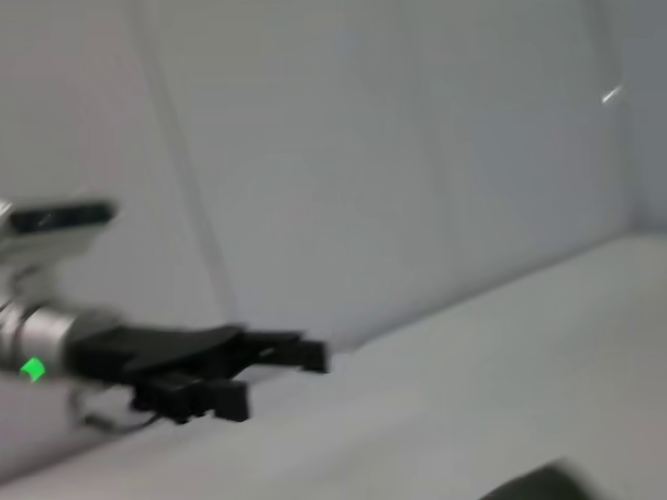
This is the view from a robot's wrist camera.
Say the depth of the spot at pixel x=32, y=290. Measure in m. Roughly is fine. 0.50m.
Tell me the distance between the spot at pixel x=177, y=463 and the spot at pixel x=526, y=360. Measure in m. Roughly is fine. 0.41m.
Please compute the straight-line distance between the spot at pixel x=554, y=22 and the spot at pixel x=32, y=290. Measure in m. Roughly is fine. 0.93m.
